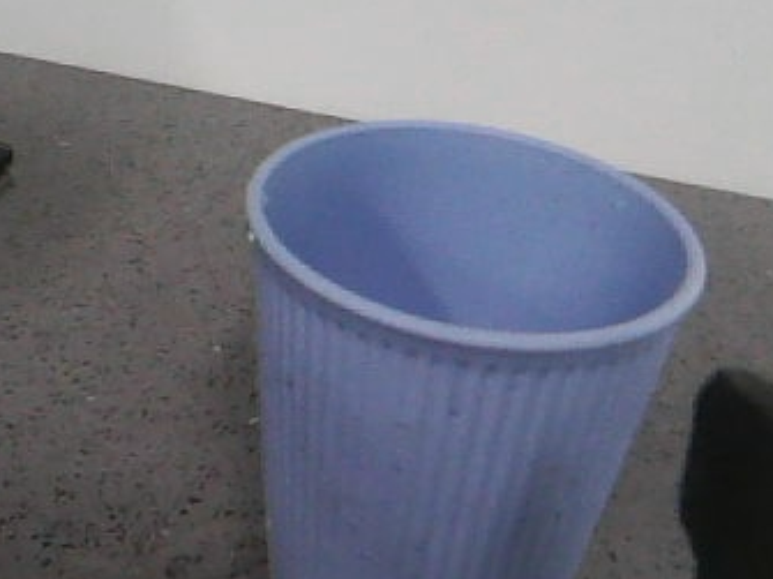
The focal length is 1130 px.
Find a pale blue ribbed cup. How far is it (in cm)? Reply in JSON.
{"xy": [476, 291], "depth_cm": 24.2}
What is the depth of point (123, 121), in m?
0.488
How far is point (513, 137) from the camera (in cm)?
23.9
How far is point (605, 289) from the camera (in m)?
0.221
